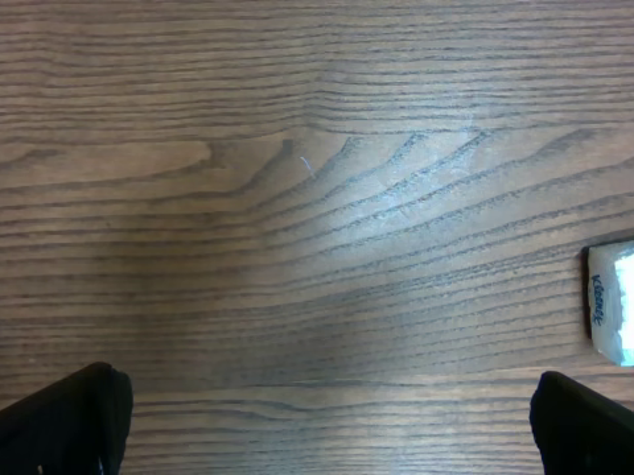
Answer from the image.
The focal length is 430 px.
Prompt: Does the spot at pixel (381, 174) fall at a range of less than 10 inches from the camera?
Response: Yep

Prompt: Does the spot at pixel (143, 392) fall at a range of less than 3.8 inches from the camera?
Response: Nope

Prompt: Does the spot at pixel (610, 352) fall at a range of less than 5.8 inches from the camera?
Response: Nope

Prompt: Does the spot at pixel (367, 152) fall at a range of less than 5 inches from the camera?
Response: Nope

